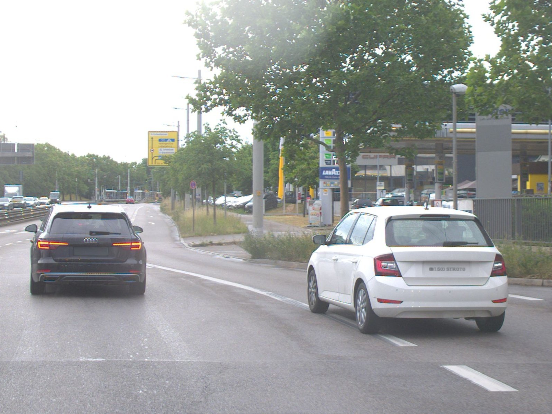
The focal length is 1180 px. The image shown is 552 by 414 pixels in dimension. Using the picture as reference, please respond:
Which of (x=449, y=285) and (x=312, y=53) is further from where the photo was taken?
(x=312, y=53)

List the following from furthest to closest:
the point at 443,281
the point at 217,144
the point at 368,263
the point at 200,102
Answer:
1. the point at 217,144
2. the point at 200,102
3. the point at 368,263
4. the point at 443,281

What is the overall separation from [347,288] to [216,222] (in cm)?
5097

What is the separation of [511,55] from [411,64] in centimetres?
729

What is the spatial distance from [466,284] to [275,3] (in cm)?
1803

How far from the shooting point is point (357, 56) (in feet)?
98.2

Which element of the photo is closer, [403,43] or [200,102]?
[403,43]

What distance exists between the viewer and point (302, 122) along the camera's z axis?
107 feet

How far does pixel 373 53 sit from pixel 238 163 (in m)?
30.9

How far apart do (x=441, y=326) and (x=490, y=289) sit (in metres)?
0.65

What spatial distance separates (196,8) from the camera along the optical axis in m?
31.8

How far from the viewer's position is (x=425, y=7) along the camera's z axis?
3214 cm

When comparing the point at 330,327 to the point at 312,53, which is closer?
the point at 330,327

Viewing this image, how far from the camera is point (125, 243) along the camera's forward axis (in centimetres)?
1721

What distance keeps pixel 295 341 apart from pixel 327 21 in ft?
52.9

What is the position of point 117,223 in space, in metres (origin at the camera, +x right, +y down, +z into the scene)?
(-2.32, 0.24, 17.23)

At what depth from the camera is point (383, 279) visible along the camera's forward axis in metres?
12.8

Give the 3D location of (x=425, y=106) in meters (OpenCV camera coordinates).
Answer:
(3.85, -2.56, 30.39)

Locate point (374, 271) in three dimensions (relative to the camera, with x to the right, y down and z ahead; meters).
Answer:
(1.11, 0.72, 13.31)

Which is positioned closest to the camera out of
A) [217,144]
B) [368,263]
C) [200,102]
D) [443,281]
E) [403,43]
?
[443,281]

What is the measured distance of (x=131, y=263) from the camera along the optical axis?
1719 centimetres

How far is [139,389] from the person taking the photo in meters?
9.65

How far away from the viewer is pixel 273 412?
341 inches
